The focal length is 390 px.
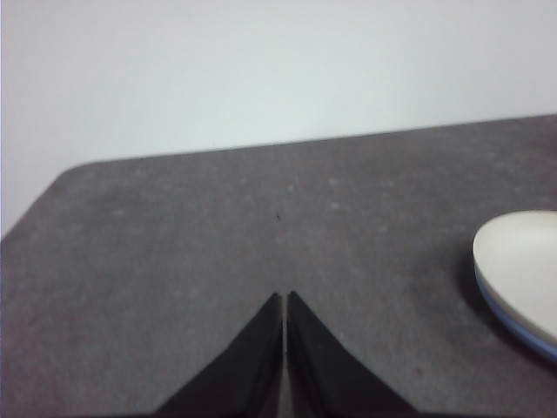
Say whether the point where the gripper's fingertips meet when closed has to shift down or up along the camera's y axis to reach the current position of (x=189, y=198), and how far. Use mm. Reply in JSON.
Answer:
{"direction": "up", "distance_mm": 45}

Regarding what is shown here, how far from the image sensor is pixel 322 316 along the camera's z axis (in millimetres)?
343

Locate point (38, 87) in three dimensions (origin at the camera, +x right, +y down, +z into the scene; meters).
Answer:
(-0.399, -0.198, 0.644)

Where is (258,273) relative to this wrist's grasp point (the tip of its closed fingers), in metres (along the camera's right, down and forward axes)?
(-0.028, 0.036, 0.277)

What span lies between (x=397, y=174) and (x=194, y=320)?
0.377 m

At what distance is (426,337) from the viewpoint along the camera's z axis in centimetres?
31.6

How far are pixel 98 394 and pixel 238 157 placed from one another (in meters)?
0.465

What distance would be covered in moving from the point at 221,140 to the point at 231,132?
0.023 meters

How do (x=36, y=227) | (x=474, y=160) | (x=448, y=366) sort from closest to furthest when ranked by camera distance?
(x=448, y=366), (x=36, y=227), (x=474, y=160)

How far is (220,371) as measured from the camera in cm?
7.9

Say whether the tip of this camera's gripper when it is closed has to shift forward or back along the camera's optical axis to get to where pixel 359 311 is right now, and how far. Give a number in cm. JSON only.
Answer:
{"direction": "forward", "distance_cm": 22.2}

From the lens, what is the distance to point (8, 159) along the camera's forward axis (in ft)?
2.260

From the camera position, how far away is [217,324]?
342 mm

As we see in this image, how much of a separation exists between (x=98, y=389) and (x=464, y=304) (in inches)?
11.87

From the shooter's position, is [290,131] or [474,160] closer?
[474,160]

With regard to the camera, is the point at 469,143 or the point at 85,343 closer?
the point at 85,343

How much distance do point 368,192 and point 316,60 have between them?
11.03 inches

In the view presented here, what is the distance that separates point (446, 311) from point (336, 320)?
9.5 centimetres

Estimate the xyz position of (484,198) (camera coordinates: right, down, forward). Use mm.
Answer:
(257, -15, 513)

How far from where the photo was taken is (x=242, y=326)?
33.8 cm

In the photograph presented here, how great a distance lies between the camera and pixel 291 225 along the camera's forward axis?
1.570 feet

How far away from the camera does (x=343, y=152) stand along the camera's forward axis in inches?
26.88

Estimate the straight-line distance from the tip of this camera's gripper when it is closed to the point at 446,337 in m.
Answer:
0.241

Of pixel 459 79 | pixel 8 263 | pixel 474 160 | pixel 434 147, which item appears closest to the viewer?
pixel 8 263

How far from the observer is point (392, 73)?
714 mm

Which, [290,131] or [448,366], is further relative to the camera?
[290,131]

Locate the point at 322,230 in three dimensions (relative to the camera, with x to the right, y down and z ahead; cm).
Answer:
(4.4, 2.5, 46.6)
